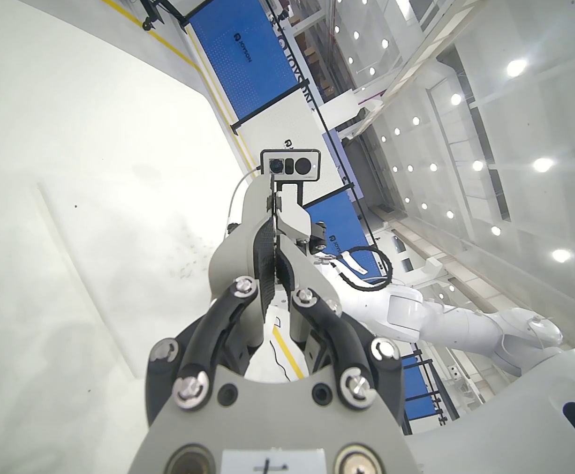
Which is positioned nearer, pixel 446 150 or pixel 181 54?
pixel 181 54

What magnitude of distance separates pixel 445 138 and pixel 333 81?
3.87m

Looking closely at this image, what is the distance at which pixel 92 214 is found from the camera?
209 millimetres

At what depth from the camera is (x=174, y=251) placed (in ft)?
0.98

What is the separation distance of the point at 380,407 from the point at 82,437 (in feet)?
0.71

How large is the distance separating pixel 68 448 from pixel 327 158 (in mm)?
3099

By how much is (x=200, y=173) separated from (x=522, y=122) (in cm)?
640.3

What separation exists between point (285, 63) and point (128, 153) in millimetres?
3039

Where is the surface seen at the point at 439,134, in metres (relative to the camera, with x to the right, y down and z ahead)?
(3.891, -2.621, 5.687)

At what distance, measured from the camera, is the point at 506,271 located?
4.96m

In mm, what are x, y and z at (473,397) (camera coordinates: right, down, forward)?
(3434, 2963, 3864)

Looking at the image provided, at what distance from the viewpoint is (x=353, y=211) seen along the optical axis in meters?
3.12

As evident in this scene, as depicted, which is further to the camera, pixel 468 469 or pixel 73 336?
pixel 468 469

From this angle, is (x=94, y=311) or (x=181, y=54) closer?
(x=94, y=311)

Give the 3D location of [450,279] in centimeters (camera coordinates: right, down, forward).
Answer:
(425.7, 111.7, 581.4)

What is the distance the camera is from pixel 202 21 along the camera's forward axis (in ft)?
8.45

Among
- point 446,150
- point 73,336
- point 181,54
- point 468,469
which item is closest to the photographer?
point 73,336

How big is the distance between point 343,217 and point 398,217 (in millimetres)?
5138

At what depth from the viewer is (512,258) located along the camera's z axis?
515.8 centimetres

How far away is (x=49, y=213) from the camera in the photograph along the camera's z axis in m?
0.17

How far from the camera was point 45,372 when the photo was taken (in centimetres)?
13.6

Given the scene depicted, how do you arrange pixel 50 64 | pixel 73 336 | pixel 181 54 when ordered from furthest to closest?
pixel 181 54
pixel 50 64
pixel 73 336

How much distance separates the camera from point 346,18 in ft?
20.83
